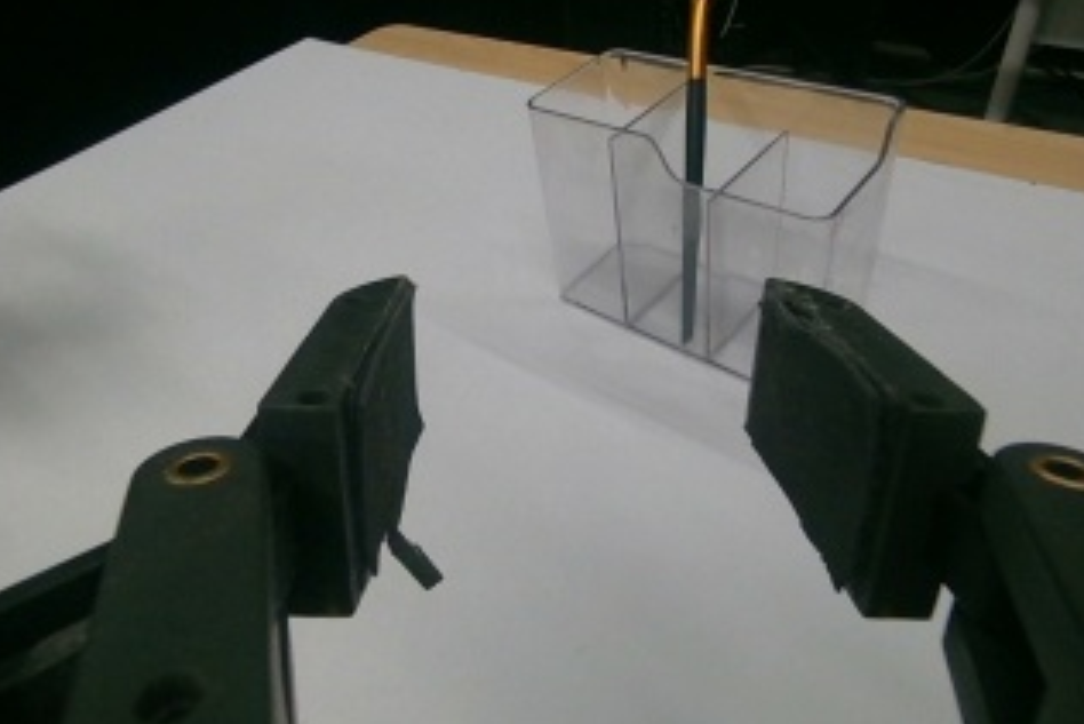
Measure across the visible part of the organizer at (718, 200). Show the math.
Physical size ≈ 11.5 cm
Edge pixels: (673, 346), (723, 69)
Size in pixels = sqrt((723 - 673)^2 + (346 - 69)^2) = 281 px
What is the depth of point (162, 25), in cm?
99.8
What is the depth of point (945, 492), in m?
0.074
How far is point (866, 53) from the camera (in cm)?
175.1
